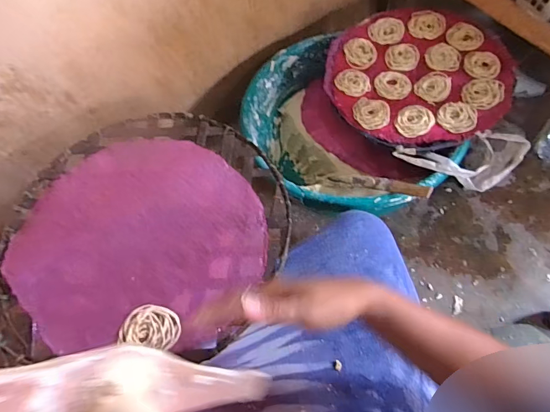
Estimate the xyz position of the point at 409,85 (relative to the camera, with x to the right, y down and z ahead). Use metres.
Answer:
(0.260, -0.232, 0.748)

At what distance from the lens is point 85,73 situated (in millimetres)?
703

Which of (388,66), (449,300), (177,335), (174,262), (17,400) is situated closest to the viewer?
(17,400)

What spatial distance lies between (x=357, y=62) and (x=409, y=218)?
338mm

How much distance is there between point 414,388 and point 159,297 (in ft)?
1.131

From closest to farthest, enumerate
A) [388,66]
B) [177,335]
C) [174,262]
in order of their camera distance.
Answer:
1. [177,335]
2. [174,262]
3. [388,66]

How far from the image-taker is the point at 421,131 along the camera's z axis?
0.695 meters

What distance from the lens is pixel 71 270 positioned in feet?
1.785

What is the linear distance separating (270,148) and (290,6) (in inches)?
11.92

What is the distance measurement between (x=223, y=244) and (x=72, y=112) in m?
0.414

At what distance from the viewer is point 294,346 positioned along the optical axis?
516mm

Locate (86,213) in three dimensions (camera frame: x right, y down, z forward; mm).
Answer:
(-270, 12, 584)

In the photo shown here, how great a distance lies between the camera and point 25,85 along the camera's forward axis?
664 millimetres

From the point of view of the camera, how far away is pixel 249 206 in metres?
0.562

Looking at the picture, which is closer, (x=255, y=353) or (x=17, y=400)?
(x=17, y=400)

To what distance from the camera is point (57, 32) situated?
0.635 m

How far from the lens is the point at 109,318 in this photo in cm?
50.6

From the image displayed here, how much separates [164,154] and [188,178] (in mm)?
62

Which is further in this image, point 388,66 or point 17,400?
point 388,66

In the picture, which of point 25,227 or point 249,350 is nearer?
point 249,350

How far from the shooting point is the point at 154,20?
715mm

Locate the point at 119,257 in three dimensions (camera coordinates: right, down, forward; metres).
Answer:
(-0.212, 0.072, 0.552)

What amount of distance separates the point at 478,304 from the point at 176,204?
561mm
